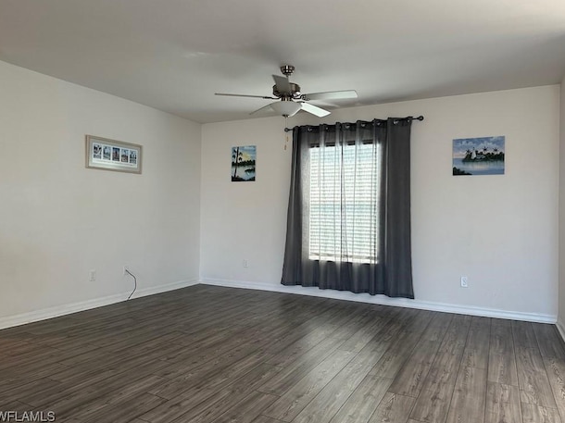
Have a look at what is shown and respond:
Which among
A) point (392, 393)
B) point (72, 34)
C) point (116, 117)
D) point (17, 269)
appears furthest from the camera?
point (116, 117)

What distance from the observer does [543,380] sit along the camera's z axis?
9.22 feet

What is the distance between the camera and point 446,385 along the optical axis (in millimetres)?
2715

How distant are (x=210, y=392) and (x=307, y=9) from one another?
2.69 metres

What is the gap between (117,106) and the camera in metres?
4.93

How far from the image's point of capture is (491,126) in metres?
4.54

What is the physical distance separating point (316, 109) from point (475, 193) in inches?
87.7

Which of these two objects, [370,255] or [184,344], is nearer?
[184,344]

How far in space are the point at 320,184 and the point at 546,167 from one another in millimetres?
2659

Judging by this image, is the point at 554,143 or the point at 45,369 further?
the point at 554,143

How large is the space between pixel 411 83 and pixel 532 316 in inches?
115

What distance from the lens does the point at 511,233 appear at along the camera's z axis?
4.46 m

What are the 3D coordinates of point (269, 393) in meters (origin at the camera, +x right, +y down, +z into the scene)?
(-0.09, 1.20, 2.55)

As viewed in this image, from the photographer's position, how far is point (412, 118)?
4.88 m

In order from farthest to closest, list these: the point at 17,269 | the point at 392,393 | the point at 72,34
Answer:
the point at 17,269 → the point at 72,34 → the point at 392,393

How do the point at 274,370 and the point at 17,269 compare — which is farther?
the point at 17,269

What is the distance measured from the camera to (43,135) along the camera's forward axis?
4127 millimetres

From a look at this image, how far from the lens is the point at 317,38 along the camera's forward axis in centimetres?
313

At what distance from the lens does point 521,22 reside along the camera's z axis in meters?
2.84

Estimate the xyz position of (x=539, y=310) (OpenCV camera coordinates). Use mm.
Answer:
(2852, 1099, 4308)

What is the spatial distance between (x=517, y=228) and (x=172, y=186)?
4626mm

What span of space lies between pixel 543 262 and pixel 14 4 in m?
5.43

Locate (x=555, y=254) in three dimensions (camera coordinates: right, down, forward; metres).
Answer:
(3.00, 0.47, 4.27)
